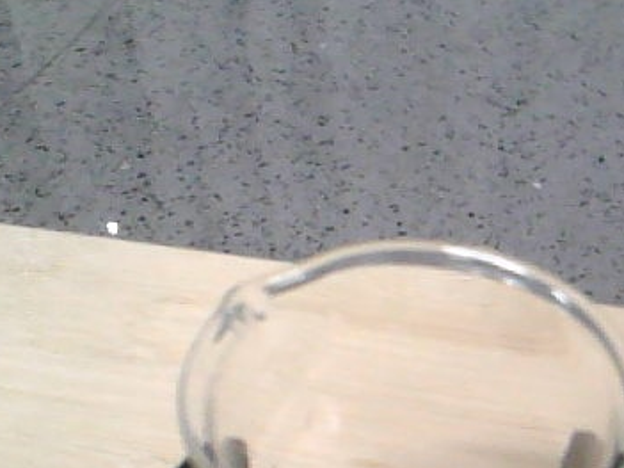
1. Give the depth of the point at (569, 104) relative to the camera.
around 284 mm
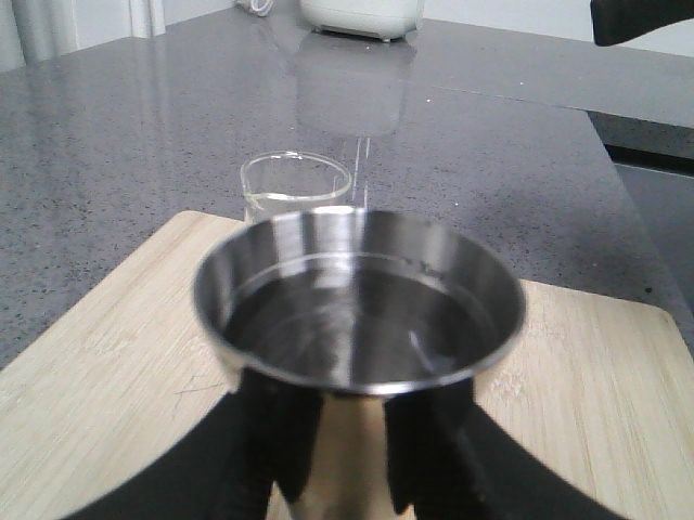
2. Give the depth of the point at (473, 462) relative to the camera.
around 69 mm
